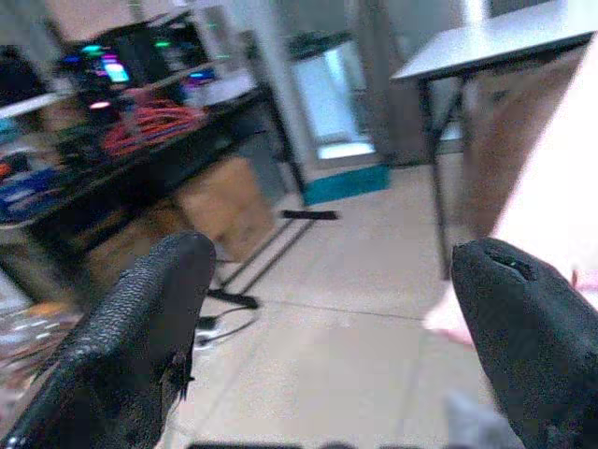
what depth is pixel column 23, row 329 at
(a) 83.2 inches (b) 11.4 inches (c) 42.9 inches (d) 22.1 inches
Answer: (c)
From where this photo was taken, how far away is pixel column 186, row 362?
(a) 1.7 inches (b) 3.1 inches
Answer: (b)
Pixel column 169, row 353 is how far from the camera?
(a) 10.0 inches (b) 5.3 inches (c) 2.9 inches
Answer: (c)
From the camera, how far is pixel column 469, row 59?
(a) 73.3 inches (b) 36.5 inches
Answer: (b)
How far is pixel column 415, row 410 from where the picture was taken?
(a) 37.9 inches (b) 18.9 inches
Answer: (a)
the camera and pixel column 560, row 404 less than 5 inches apart?
(a) No (b) Yes
Answer: (b)
What's the z-distance of pixel column 195, row 235 from the camera?
(a) 3.7 inches (b) 1.7 inches (c) 1.1 inches (d) 2.5 inches
Answer: (a)
